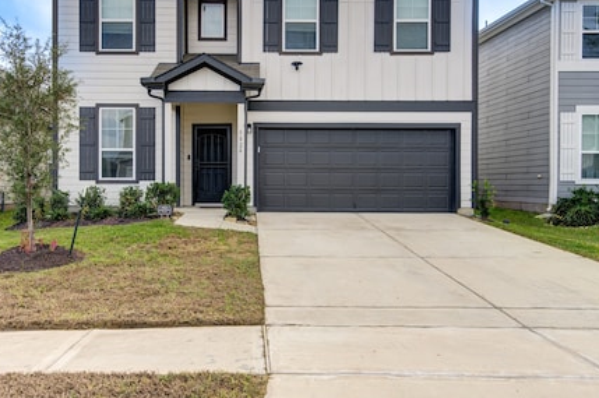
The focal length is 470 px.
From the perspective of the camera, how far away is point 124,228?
8.70 m

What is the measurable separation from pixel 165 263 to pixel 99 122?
244 inches

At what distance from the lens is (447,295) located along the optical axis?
5.64 m

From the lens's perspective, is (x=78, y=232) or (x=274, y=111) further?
(x=274, y=111)

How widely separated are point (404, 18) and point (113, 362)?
10.7 meters

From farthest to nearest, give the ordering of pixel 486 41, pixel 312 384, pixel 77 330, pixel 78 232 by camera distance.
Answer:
pixel 486 41 → pixel 78 232 → pixel 77 330 → pixel 312 384

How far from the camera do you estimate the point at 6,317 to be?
13.9 feet

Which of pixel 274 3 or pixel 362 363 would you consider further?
pixel 274 3

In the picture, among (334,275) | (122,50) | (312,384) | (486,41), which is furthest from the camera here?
(486,41)

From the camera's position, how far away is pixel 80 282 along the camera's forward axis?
5.43m

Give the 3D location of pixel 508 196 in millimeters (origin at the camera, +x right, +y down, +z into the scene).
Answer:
(6186, -109, 14894)

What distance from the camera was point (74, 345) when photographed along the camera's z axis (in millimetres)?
3757

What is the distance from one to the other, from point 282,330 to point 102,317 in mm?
1711

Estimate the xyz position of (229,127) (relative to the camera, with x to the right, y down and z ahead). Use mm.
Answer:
(-1845, -1871, 12151)

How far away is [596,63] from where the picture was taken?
12615mm

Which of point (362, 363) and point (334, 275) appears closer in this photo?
point (362, 363)

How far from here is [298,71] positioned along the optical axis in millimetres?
11474

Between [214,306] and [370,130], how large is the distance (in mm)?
7996

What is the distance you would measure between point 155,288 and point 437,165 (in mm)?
8566

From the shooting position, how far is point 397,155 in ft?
39.1

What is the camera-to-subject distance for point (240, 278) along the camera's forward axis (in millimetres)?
5862

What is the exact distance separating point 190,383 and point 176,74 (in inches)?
332

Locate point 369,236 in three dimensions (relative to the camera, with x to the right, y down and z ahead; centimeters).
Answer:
(126, 68, 893)
